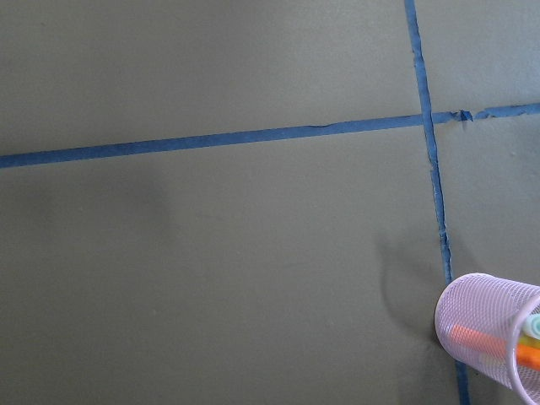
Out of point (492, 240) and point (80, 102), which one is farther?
point (492, 240)

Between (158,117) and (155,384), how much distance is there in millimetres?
220

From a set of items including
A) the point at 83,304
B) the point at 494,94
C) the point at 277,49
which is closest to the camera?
the point at 83,304

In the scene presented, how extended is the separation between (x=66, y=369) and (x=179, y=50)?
0.279 meters

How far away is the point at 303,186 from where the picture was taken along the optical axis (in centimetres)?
34.3

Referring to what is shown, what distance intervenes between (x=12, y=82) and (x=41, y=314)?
0.622 feet

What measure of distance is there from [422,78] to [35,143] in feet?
1.118

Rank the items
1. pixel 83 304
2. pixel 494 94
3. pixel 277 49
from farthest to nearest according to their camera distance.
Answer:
pixel 494 94
pixel 277 49
pixel 83 304

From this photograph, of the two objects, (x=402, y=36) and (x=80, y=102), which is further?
(x=402, y=36)

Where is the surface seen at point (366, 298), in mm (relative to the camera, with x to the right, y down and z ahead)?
(84, 82, 345)

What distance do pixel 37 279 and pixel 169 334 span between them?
0.114 m

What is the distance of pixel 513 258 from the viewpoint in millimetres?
364

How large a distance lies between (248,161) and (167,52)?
0.115 metres

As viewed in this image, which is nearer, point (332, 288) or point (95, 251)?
point (95, 251)

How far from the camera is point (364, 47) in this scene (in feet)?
1.169

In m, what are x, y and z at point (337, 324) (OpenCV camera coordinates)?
(0.058, 0.104, 0.340)

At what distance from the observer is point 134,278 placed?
12.69 inches

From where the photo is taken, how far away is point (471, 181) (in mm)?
363

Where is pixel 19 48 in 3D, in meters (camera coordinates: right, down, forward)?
(-0.206, -0.128, 0.320)

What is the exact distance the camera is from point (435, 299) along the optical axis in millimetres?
353

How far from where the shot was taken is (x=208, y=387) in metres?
0.325

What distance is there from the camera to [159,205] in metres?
0.328

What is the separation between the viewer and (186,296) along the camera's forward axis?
1.071ft
